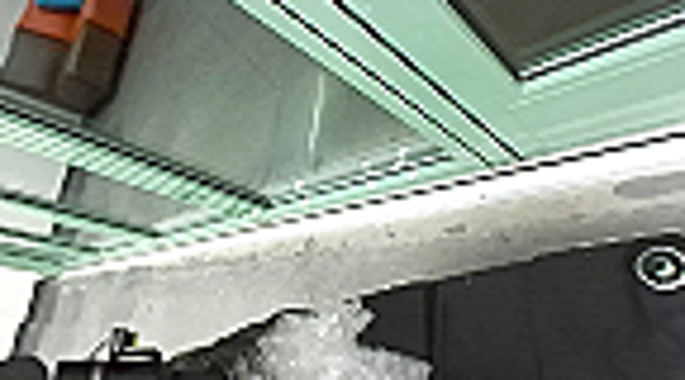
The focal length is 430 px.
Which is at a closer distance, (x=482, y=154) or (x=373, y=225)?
(x=482, y=154)

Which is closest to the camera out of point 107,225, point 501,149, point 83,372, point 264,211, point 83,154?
point 83,372

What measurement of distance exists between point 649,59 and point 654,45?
27 millimetres

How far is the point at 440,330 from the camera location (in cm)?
75.6

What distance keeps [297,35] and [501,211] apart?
648 millimetres

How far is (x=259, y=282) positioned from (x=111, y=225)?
0.913 metres

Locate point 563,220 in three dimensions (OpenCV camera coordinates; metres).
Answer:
(0.474, 0.067, 0.928)

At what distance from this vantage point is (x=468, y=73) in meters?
0.738

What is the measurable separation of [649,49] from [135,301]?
2.553 meters

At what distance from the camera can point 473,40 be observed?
67.2 centimetres

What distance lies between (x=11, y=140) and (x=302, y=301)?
0.937 meters

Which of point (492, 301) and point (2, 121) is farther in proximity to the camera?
point (2, 121)

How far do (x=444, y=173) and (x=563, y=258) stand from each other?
0.517 meters

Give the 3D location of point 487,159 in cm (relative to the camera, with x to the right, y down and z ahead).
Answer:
(34.0, -7.2, 101.5)

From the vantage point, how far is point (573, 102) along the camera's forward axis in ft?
2.614

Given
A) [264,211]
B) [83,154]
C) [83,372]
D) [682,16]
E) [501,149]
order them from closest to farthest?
[83,372] → [682,16] → [501,149] → [83,154] → [264,211]

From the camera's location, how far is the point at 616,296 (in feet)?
1.825

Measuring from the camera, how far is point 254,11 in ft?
2.017

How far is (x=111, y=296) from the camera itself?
2.729m

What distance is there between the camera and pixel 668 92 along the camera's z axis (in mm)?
756

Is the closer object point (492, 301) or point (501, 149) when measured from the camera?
point (492, 301)

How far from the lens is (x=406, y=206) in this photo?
1233mm

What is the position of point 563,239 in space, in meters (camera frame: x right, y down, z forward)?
(0.468, 0.106, 0.914)
